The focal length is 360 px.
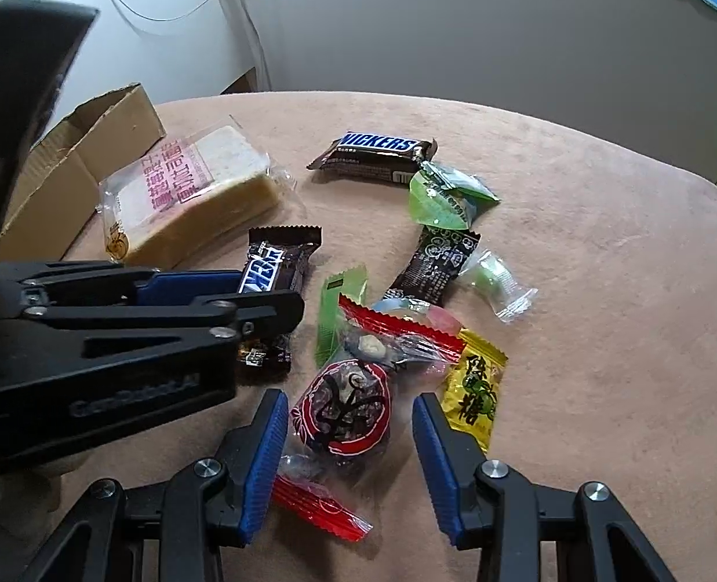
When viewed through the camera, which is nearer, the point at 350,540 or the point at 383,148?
the point at 350,540

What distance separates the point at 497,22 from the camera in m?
0.465

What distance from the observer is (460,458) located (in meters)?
0.079

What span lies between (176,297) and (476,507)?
5.57 inches

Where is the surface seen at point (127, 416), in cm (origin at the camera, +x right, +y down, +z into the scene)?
(-4.8, 2.5, 5.9)

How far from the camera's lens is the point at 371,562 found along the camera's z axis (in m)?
0.105

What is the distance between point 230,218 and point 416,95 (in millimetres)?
622

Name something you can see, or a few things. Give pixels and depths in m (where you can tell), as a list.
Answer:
- green crumpled packet [445,197]: 0.172 m
- dark printed packet [436,263]: 0.165 m
- rounded table [604,304]: 0.152 m
- clear red-edged candy bag [401,333]
- flat yellow sachet [474,394]: 0.128 m
- pale green sachet [331,309]: 0.162 m

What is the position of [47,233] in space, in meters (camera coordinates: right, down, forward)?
(-0.243, -0.051, 0.199)

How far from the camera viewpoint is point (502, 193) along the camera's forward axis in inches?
7.84

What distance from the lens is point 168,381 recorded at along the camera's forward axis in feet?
0.227

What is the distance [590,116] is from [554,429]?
0.688m

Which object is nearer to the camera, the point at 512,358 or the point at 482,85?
the point at 512,358

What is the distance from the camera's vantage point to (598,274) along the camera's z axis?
0.161 metres

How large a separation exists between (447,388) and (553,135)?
0.222 metres

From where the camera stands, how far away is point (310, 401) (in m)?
0.114

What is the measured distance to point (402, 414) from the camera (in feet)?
0.441

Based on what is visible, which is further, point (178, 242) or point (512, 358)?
point (178, 242)
